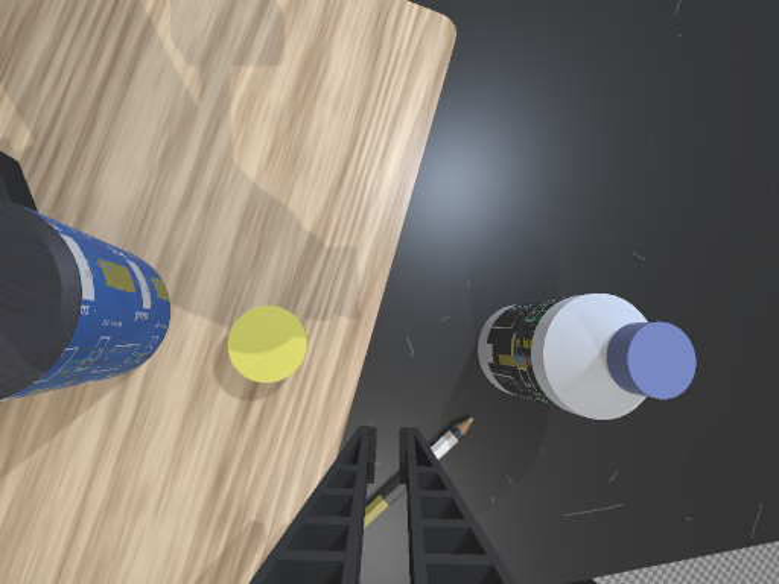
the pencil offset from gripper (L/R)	right 0.5 centimetres
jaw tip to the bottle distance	9.2 centimetres
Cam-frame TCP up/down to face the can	up
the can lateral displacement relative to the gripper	left 11.0 centimetres
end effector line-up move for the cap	left 6.8 centimetres; up 0.8 centimetres
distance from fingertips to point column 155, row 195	20.2 centimetres
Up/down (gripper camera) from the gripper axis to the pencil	down
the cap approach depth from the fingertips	7.8 centimetres
